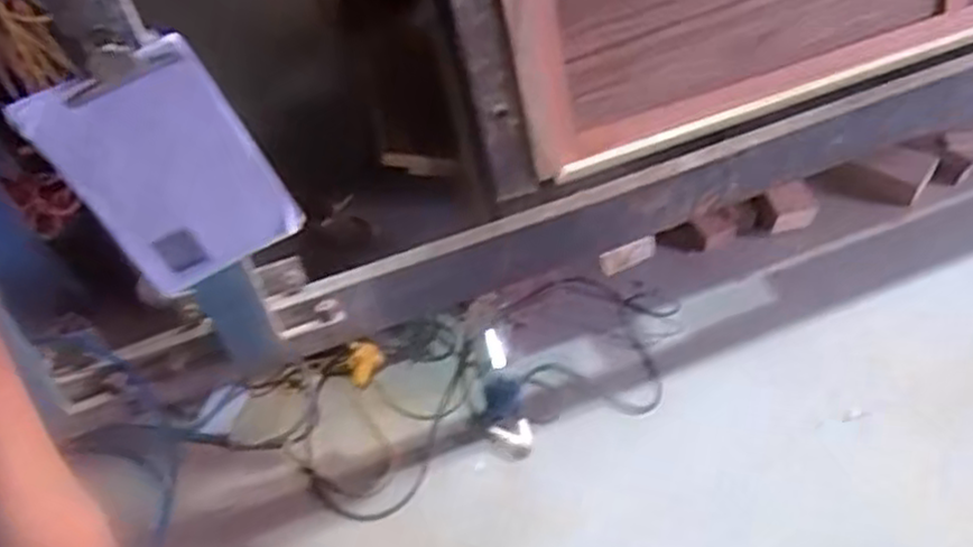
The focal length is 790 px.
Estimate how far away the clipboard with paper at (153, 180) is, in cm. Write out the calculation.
Opposite edges: (67, 82), (202, 282)
True size ≈ 31.4 cm
Size in pixels = sqrt((202 - 67)^2 + (282 - 82)^2) = 241 px
Distance = focal length * true size / size in pixels = 790 * 31.4 / 241 = 102.9 cm
